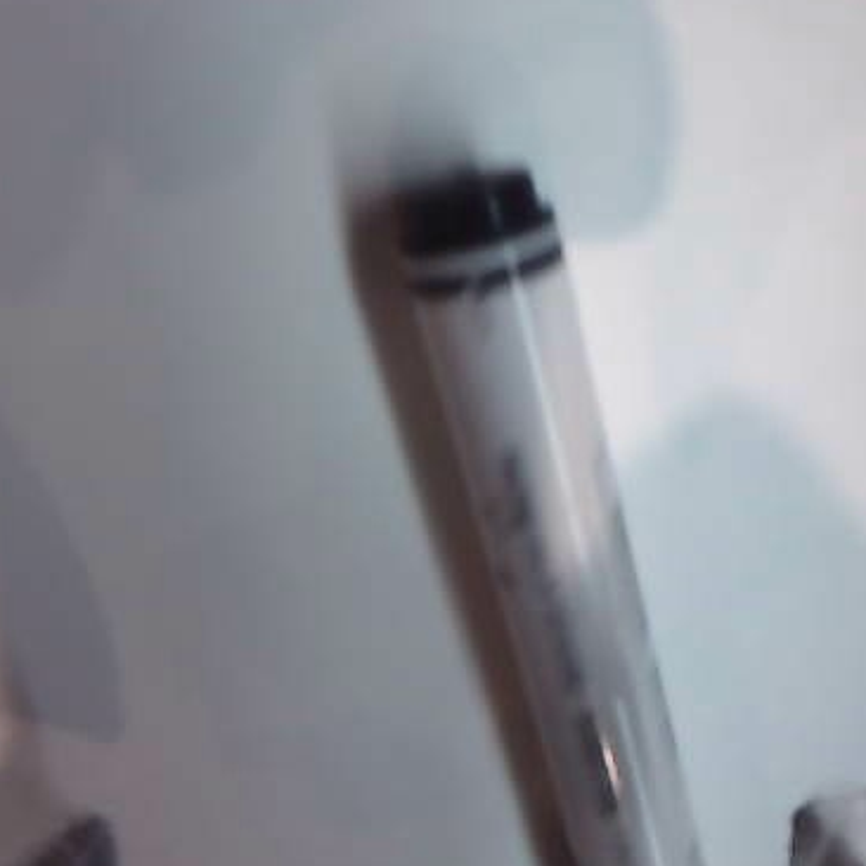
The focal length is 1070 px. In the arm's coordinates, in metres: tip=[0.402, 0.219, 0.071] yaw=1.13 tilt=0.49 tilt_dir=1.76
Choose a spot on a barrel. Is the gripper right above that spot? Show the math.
Barrel: at (543, 571)
Going straight down, the gripper lands at: (379, 663)
Offset right in the picture ≈ 0.016 m
Offset up in the picture ≈ 0.013 m
Picture right, in the arm's axes = (cos(yaw), sin(yaw)) = (cos(1.13), sin(1.13)) = (0.427, 0.904)
Picture up, in the arm's axes = (-sin(yaw), cos(yaw)) = (-0.904, 0.427)
Move = offset right × picture right + offset up × picture up = 0.016 × (0.427, 0.904) + 0.013 × (-0.904, 0.427) = (-0.005, 0.020) m
New position = tip + move = (0.402, 0.219) + (-0.005, 0.020) = (0.397, 0.239) m
Distance to move = √((-0.005)² + 0.020²) = 0.021 m
Lined up (within 0.02 m)? 0.021 ≥ 0.02, so no
